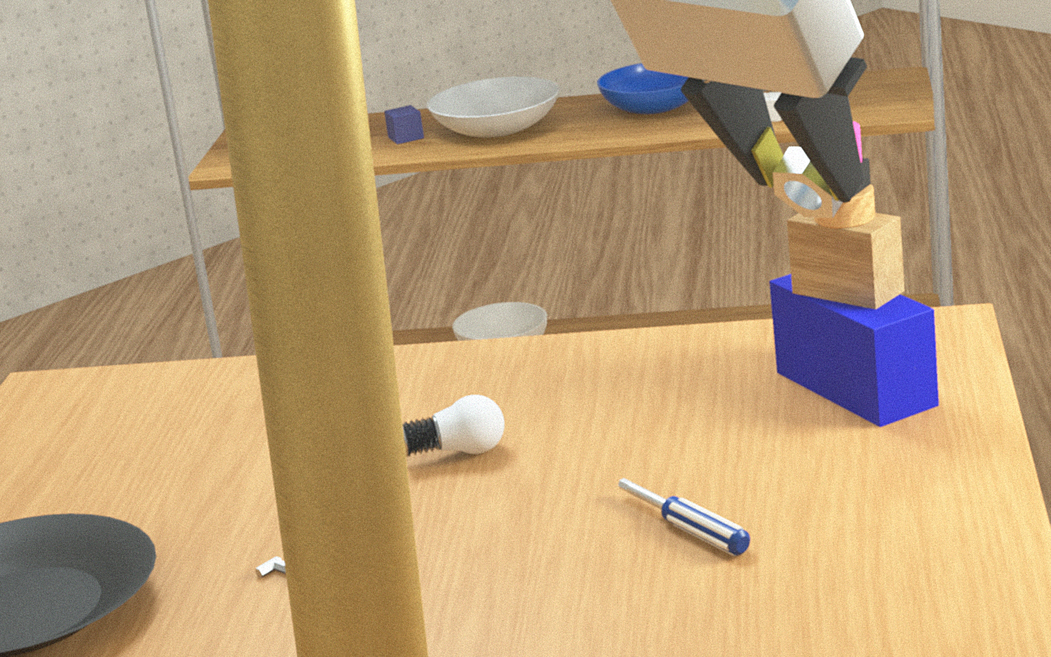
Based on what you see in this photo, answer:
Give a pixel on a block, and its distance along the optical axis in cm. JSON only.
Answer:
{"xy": [858, 352], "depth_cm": 148.5}

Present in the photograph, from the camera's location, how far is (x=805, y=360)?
5.085 feet

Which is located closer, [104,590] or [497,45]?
[104,590]

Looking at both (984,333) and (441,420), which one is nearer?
(441,420)

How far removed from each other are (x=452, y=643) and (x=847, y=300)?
404 mm

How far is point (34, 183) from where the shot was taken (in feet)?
13.066

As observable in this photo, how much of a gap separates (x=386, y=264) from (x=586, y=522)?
2.659 metres

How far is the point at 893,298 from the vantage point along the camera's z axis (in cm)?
150.5

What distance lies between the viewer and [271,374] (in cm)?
80.8

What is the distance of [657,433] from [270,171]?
0.782 m

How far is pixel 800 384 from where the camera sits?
5.137 ft

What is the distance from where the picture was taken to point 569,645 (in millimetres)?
1269

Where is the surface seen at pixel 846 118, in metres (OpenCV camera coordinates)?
(0.151, -0.098, 1.004)

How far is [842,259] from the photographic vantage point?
58.79 inches

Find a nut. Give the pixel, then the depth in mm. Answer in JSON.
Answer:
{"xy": [803, 186], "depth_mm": 1056}

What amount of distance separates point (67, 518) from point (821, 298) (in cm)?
54.6

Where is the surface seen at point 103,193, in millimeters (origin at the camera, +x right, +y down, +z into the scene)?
(-804, -257, 4076)

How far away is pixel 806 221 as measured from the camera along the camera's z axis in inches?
59.31
